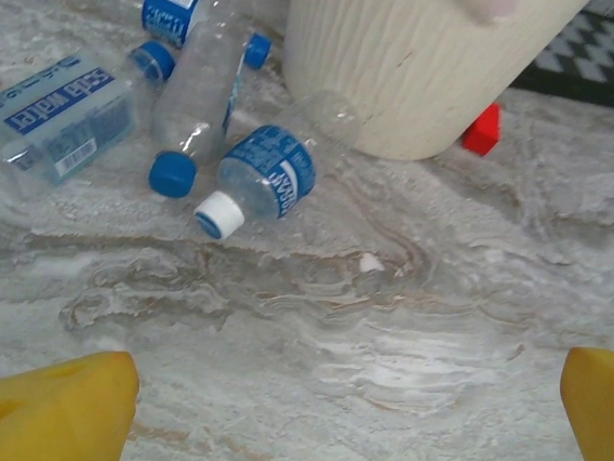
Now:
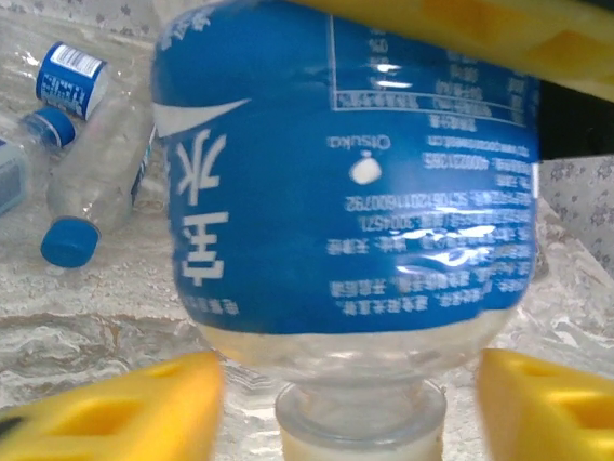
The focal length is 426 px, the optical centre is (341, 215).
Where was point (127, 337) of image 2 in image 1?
[216, 263]
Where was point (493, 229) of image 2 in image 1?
moved
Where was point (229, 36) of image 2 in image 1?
moved
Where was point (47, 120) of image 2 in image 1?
[150, 55]
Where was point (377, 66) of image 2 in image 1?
moved
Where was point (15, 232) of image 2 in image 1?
[126, 160]
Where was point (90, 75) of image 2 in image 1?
[188, 6]
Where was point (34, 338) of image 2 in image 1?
[141, 257]
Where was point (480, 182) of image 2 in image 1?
moved
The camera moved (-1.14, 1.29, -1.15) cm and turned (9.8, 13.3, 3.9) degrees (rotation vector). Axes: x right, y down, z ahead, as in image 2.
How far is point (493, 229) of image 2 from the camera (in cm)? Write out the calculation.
Match in image 1: it moved, so can't triangulate
Depth ≈ 7.5 cm
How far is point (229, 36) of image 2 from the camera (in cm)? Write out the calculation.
Match in image 1: it moved, so can't triangulate
Depth ≈ 6.2 cm
